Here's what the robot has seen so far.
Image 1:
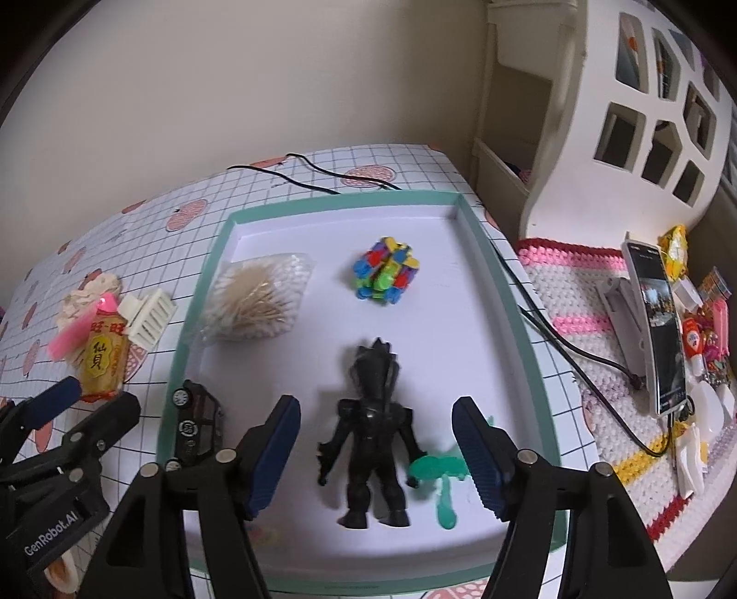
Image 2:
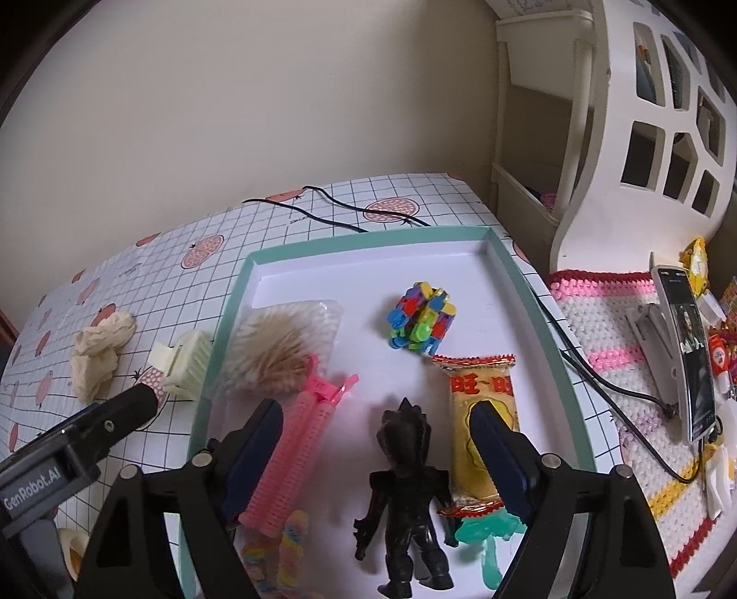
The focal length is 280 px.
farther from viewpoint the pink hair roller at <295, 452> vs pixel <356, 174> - pixel <356, 174>
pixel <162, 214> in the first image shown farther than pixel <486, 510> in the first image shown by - 19.4 cm
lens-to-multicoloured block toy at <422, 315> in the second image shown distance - 17.5 cm
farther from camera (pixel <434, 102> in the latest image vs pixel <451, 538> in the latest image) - pixel <434, 102> in the latest image
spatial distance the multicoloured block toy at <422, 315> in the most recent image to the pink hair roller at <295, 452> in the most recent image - 10.9 cm
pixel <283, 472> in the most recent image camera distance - 12.3 cm
